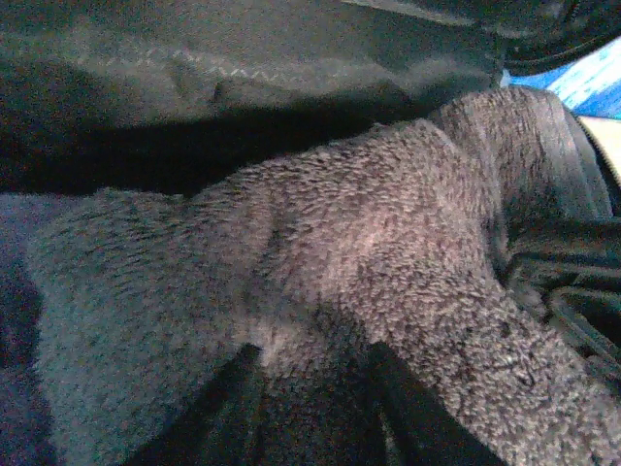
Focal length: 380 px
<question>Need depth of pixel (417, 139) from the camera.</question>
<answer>Around 0.130 m</answer>
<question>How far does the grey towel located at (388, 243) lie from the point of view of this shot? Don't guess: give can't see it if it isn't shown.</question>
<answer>Around 0.112 m</answer>
